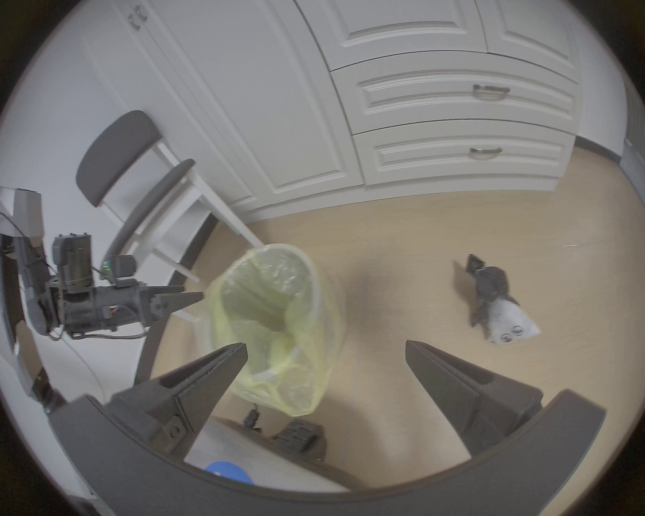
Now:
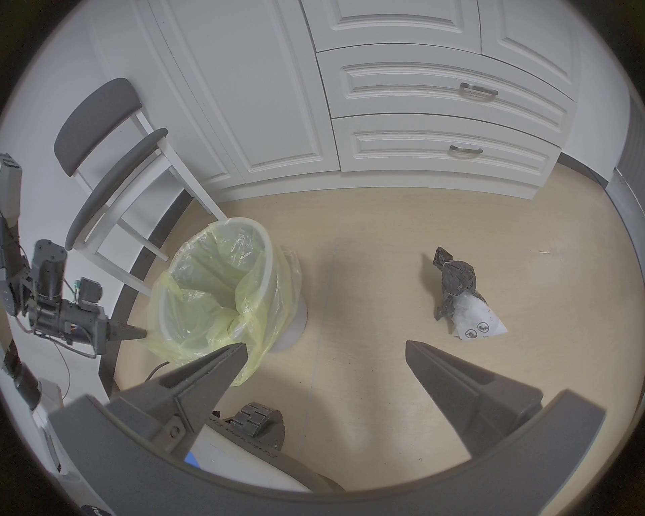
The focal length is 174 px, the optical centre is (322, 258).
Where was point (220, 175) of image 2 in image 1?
[247, 197]
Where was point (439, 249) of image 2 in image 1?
[471, 256]
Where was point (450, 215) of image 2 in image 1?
[477, 218]
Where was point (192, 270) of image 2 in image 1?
[235, 296]
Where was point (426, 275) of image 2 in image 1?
[459, 283]
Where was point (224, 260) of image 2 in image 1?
[264, 283]
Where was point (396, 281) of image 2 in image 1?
[430, 291]
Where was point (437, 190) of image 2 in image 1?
[461, 194]
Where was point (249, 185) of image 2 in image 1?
[275, 205]
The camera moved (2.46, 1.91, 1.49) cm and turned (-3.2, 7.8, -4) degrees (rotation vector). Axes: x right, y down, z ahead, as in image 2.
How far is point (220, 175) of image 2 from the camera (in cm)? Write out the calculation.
Same point in image 1: (247, 197)
Lens distortion: too large to triangulate
Depth ≈ 63.7 cm
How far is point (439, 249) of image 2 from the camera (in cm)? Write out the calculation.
Same point in image 1: (471, 256)
Lens distortion: too large to triangulate
Depth ≈ 33.8 cm
